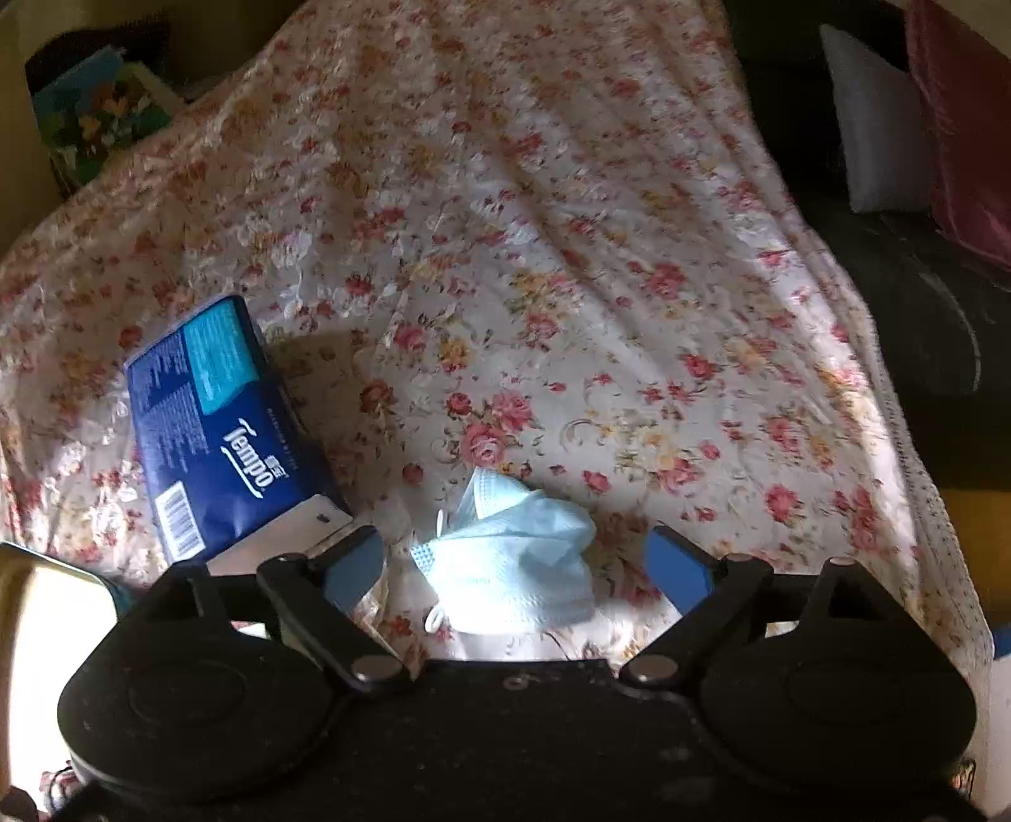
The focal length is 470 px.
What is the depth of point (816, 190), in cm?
61.4
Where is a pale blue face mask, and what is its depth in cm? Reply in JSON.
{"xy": [507, 569], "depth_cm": 18.7}
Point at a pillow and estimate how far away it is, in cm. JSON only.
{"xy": [879, 184], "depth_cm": 57.1}
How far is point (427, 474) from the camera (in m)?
0.263
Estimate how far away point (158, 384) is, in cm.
21.7
